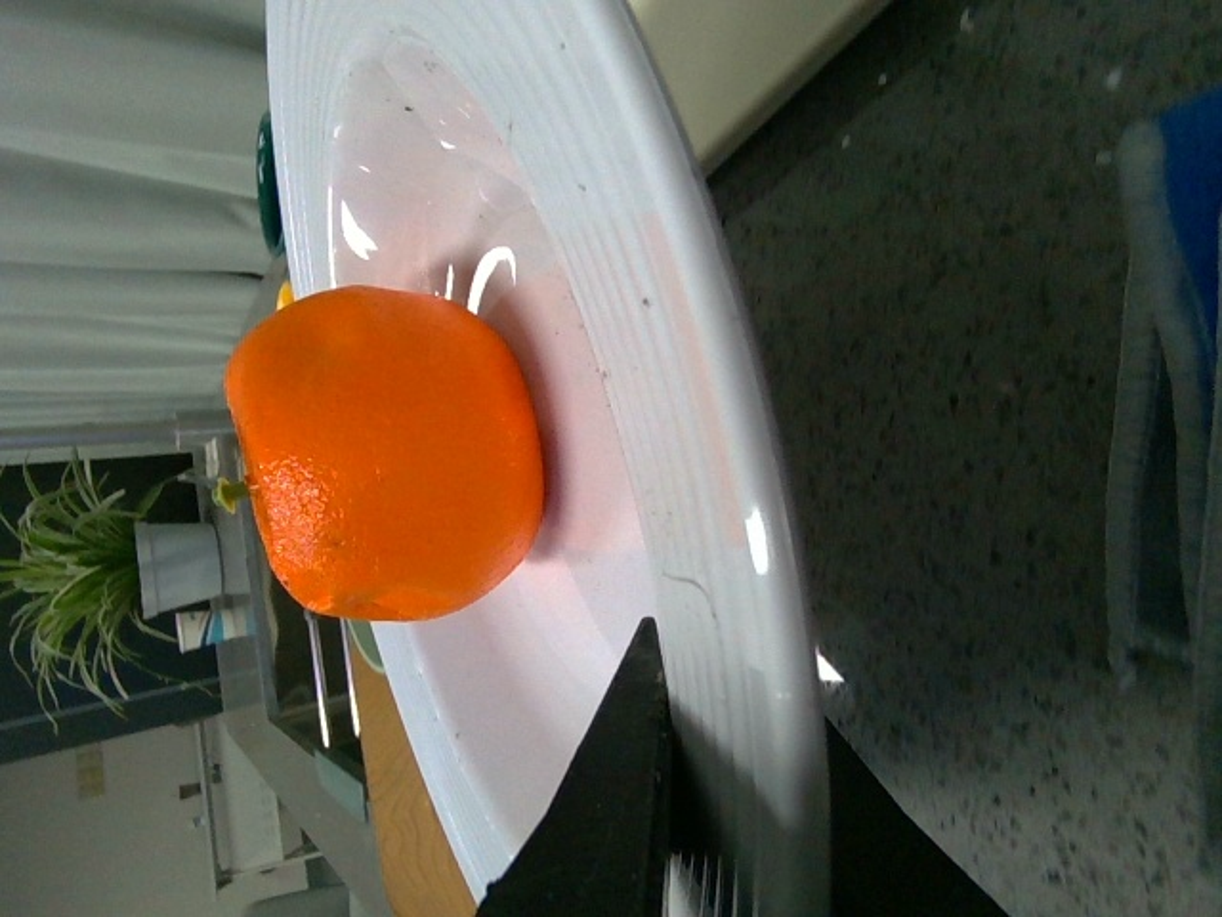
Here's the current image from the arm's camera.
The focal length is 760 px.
[INFO] farther of the plate located at column 608, row 281 and the orange located at column 384, row 419: orange
[INFO] breadth of the orange located at column 384, row 419 (m): 0.05
